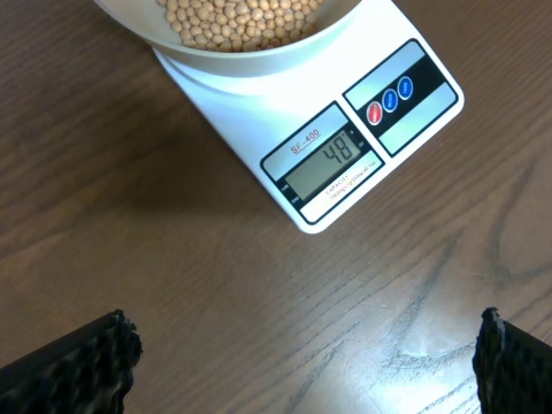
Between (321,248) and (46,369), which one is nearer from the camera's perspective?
(46,369)

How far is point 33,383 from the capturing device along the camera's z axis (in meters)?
0.069

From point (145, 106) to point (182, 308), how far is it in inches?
5.68

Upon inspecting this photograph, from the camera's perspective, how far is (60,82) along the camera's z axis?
0.277 meters

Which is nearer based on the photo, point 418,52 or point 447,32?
point 418,52

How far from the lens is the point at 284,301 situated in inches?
10.20

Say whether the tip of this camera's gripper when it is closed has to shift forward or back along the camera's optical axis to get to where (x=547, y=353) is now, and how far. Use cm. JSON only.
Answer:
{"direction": "back", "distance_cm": 2.4}

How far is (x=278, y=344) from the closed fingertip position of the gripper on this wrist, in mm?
173

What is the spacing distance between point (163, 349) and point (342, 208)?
153 millimetres

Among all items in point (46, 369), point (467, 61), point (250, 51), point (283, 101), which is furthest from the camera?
point (467, 61)

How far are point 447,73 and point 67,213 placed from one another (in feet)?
0.927

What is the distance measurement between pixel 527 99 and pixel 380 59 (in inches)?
4.87

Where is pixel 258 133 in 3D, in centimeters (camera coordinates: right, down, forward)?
(-1.1, -4.8, 24.9)

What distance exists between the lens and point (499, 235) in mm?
260

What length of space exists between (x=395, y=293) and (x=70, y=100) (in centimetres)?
26.6

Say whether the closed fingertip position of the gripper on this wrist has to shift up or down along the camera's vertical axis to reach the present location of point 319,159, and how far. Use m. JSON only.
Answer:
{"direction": "up", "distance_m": 0.066}

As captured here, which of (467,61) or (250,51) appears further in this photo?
(467,61)

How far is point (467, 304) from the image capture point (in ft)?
0.839

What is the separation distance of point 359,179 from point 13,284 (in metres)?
0.242

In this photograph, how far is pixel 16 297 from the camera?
0.264 m

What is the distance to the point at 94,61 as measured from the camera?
0.912 ft

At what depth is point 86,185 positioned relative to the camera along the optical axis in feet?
0.885

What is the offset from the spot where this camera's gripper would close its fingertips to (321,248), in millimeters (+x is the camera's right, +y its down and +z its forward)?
(24, -4, 167)

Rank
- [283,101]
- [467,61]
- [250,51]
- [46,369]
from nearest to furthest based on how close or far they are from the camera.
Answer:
[46,369], [250,51], [283,101], [467,61]

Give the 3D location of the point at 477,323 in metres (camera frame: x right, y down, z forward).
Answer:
(0.145, 0.084, 0.254)

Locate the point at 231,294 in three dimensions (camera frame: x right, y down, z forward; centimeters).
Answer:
(-3.0, 6.0, 26.0)

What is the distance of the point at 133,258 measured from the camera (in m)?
0.264
